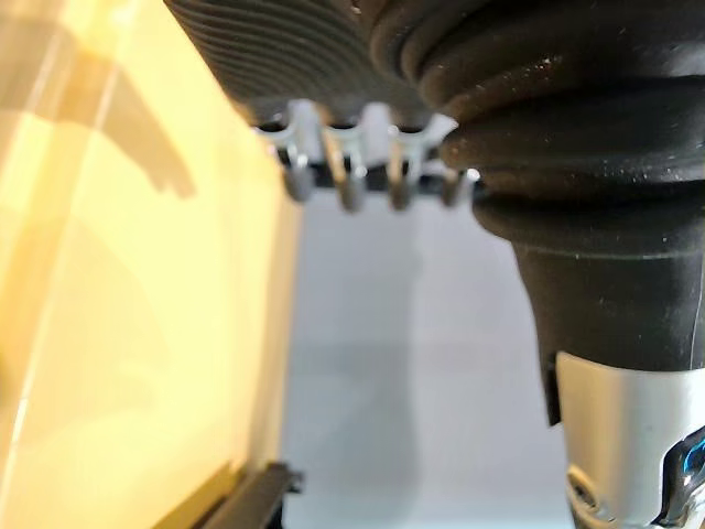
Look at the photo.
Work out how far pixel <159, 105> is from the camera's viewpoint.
Pixel <159, 105> sits about 5.8 inches away.

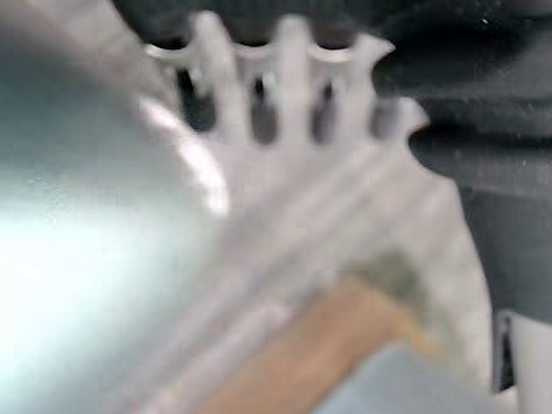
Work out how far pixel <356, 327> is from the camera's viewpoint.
Pixel <356, 327> sits about 22.4 inches away.

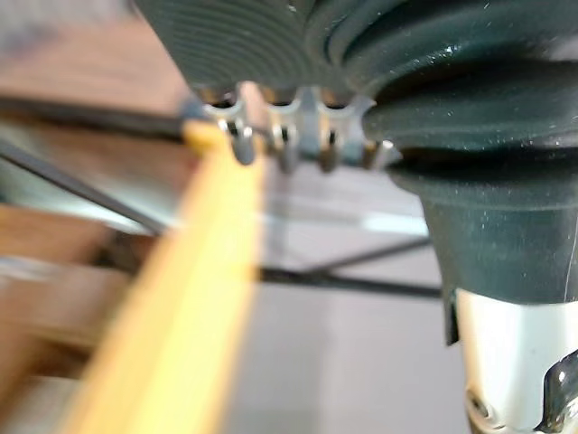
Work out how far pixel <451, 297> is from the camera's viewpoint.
Pixel <451, 297> sits about 3.4 inches away.

